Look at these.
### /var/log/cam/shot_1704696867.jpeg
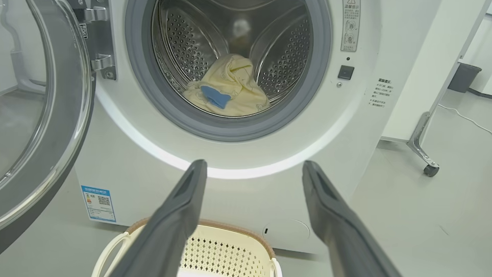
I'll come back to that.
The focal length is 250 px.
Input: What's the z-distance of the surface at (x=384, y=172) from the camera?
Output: 100.6 cm
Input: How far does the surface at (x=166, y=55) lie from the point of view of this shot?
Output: 47.2 cm
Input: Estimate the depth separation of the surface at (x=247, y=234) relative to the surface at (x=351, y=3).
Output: 14.8 cm
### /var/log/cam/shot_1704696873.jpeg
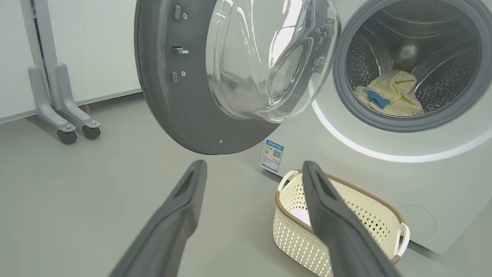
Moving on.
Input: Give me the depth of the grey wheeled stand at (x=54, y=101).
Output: 85.5 cm
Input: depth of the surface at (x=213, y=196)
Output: 73.3 cm
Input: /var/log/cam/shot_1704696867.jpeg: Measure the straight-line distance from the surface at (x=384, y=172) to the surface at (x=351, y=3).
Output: 85.9 cm
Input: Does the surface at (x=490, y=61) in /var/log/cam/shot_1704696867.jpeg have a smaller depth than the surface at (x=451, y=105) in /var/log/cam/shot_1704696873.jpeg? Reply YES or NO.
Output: NO
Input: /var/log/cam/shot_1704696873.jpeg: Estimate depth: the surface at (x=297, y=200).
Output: 71.2 cm
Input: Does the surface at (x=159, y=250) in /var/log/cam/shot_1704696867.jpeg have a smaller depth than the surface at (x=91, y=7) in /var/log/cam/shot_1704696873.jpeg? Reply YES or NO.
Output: YES
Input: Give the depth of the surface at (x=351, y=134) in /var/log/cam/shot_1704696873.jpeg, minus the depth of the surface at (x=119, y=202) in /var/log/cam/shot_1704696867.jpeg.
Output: 11.5 cm
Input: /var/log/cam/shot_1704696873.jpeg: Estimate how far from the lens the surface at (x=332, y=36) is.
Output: 45.9 cm
